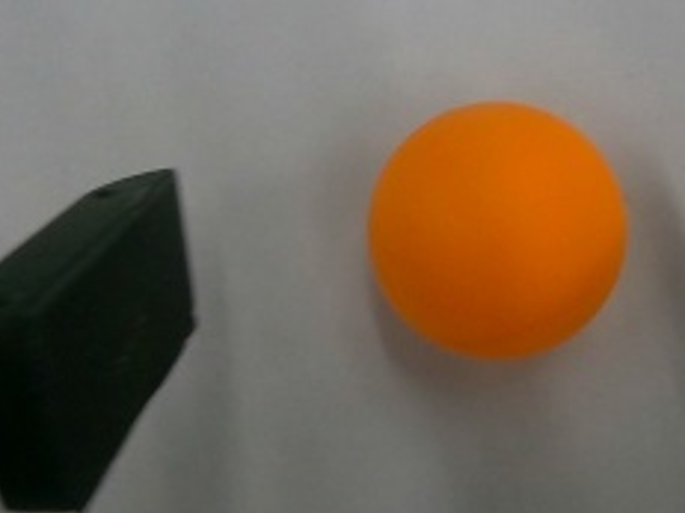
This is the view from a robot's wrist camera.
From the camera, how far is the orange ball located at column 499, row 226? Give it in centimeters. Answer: 8.7 cm
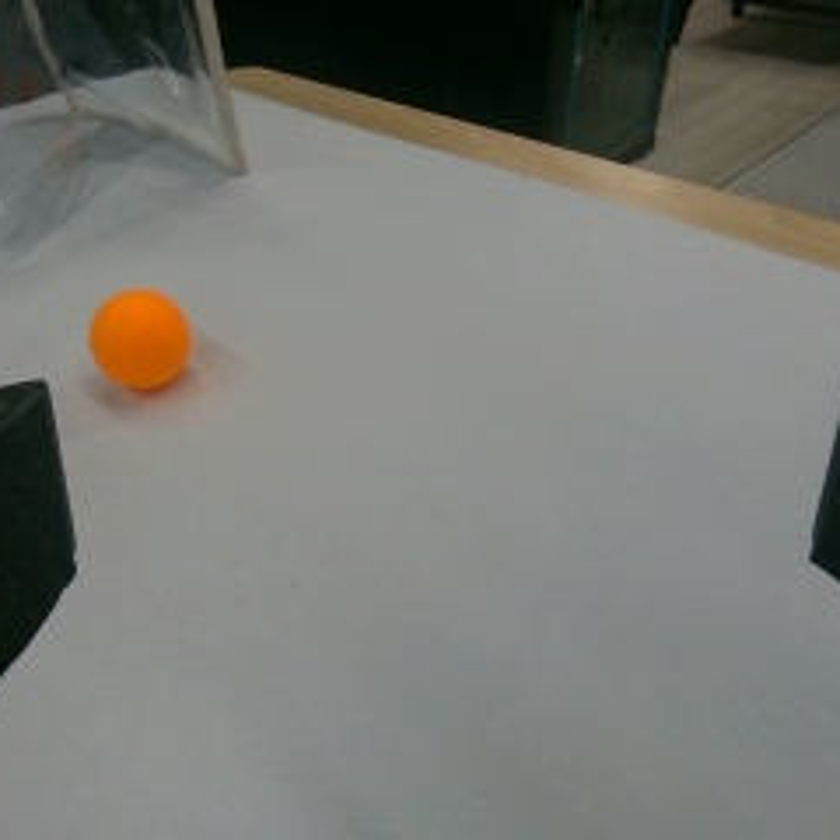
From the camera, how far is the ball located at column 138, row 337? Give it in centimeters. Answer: 29.9 cm
